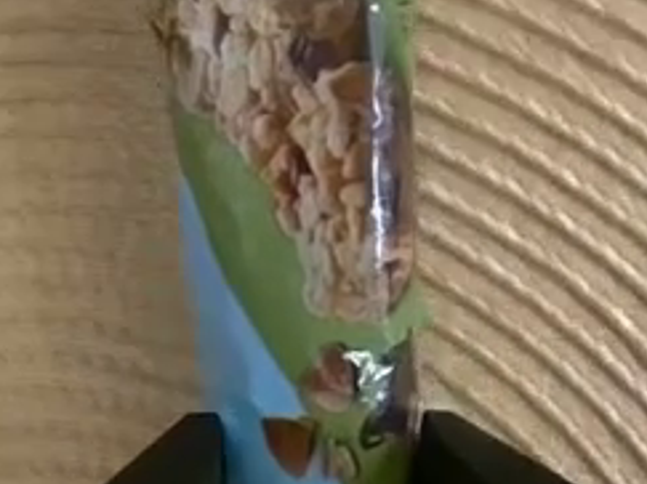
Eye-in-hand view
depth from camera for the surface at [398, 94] Somewhere near 0.094 m.
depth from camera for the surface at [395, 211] Somewhere near 0.094 m.
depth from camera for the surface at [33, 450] Somewhere near 0.121 m.
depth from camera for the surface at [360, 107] Somewhere near 0.092 m.
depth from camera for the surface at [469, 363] Somewhere near 0.119 m.
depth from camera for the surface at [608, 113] Somewhere near 0.118 m.
